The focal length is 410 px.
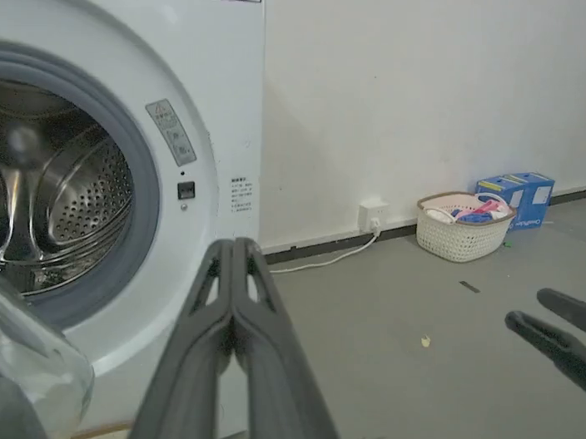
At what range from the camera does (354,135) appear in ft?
4.115

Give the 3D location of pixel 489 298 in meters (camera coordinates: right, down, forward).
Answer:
(0.546, 0.222, 1.201)

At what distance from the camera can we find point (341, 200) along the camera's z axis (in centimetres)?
133.0

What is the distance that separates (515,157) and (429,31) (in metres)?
0.683

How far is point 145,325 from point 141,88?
306 millimetres

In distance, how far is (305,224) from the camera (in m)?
1.294

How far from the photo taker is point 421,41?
4.026 feet

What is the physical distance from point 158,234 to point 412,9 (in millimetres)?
1025

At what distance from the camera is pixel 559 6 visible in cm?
142.2

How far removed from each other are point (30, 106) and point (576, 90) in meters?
1.828

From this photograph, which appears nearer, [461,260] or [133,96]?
[133,96]

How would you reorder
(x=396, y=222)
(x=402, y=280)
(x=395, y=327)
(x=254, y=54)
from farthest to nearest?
(x=396, y=222) > (x=402, y=280) > (x=395, y=327) > (x=254, y=54)

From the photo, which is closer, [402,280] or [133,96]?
[133,96]

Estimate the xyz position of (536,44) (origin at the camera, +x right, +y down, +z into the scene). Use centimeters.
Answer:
(80.5, -58.3, 144.0)

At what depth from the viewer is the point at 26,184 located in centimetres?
71.3

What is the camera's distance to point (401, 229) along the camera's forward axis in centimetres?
150.8

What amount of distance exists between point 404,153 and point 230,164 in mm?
995

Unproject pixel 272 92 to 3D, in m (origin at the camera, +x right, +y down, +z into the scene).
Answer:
(-0.057, -0.330, 1.072)

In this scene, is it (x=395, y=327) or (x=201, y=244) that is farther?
(x=395, y=327)

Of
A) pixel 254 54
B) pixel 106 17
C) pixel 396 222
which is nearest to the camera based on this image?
pixel 106 17

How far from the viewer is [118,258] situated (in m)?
0.492

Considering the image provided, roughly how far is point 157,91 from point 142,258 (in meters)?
0.206

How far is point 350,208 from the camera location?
1.361 m
